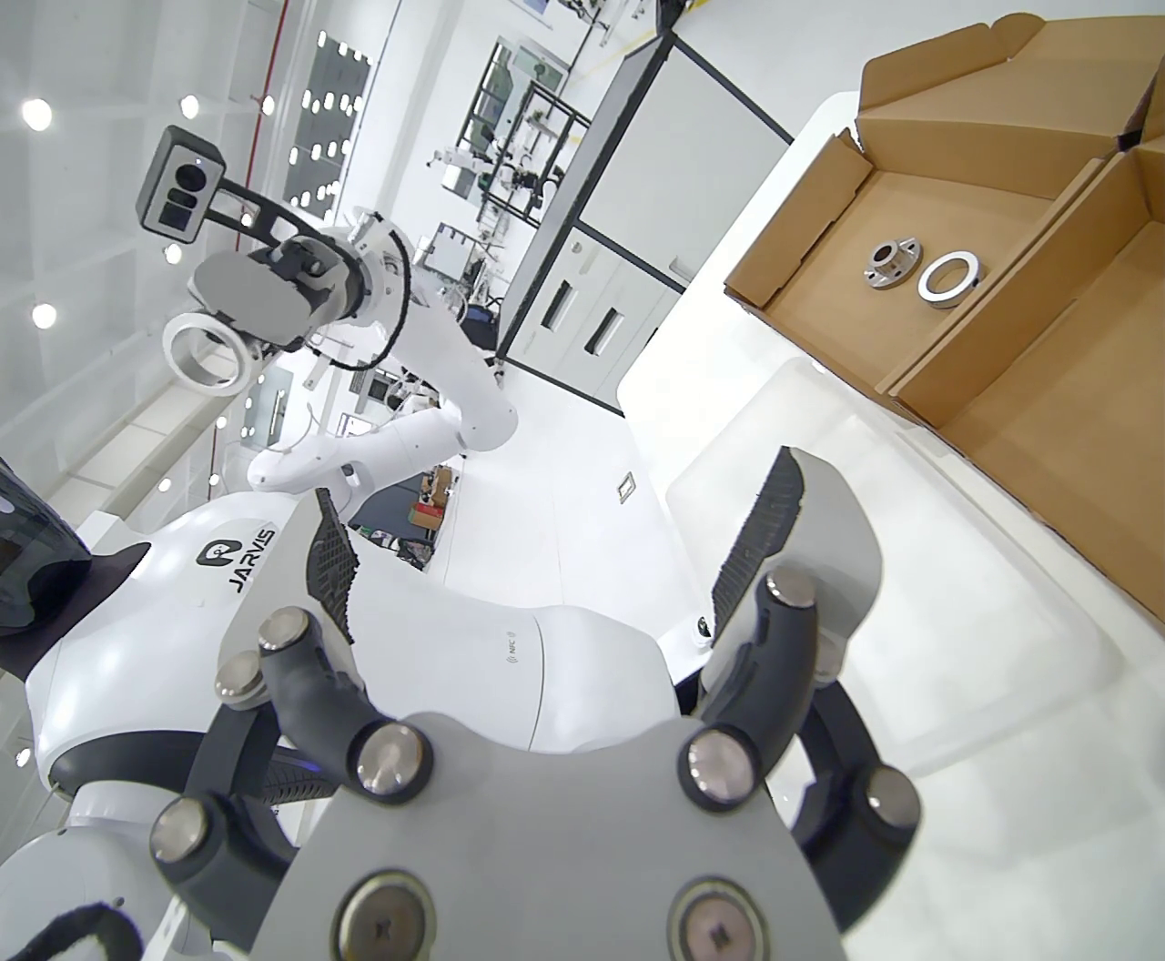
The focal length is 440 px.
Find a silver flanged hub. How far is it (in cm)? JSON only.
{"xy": [892, 261], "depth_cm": 41.5}
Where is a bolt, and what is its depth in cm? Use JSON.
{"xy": [179, 829], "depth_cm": 5.6}
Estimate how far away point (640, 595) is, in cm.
192.5
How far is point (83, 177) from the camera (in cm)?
327.0
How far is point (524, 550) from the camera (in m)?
3.368
